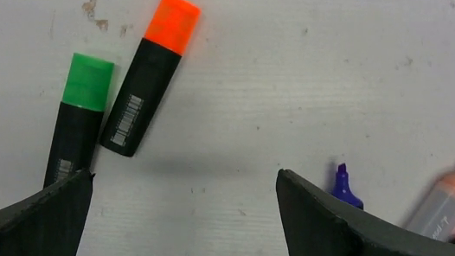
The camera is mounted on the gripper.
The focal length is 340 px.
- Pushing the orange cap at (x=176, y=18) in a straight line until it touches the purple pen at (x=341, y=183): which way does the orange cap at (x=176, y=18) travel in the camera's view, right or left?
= right
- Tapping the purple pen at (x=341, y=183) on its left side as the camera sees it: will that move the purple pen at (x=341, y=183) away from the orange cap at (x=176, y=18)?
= yes
